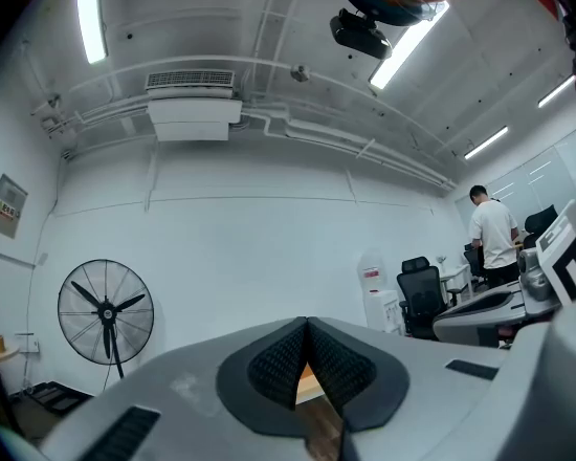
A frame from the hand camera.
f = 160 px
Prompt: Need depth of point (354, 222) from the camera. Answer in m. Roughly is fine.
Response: 2.0

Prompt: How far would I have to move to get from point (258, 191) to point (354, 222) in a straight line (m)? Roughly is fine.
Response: 1.3

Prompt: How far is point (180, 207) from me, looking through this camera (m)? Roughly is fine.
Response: 1.5

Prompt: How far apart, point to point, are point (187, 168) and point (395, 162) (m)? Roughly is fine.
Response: 3.0

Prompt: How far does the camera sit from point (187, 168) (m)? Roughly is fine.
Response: 1.6

